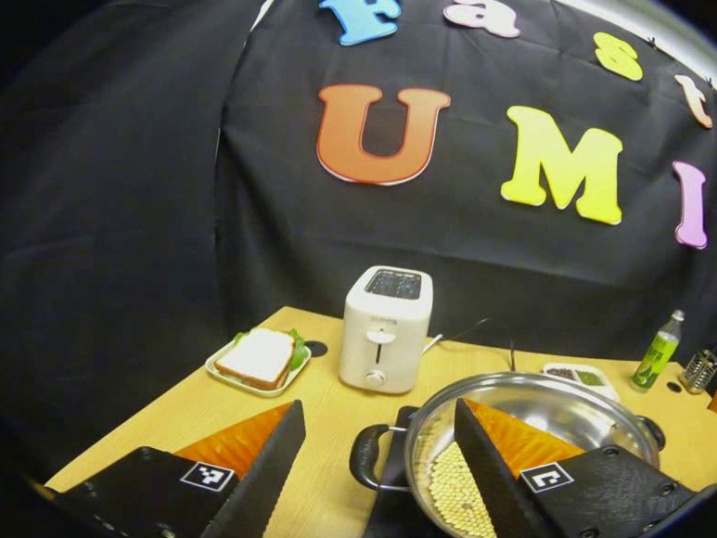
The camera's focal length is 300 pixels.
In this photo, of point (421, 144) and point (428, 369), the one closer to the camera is point (428, 369).
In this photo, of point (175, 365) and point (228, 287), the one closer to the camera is point (175, 365).
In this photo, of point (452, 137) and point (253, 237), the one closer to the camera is point (452, 137).
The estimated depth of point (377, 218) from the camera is 67.0 cm.
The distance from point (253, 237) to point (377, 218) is 32.0 cm.
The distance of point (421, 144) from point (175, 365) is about 85.0 cm.
